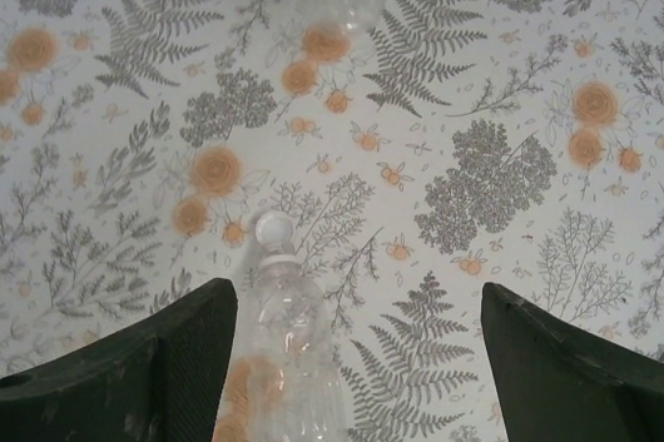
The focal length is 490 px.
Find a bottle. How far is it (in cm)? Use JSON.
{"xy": [297, 415], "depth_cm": 37.2}
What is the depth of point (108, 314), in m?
0.381
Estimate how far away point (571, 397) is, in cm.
8.3
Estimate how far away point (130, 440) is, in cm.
8.4
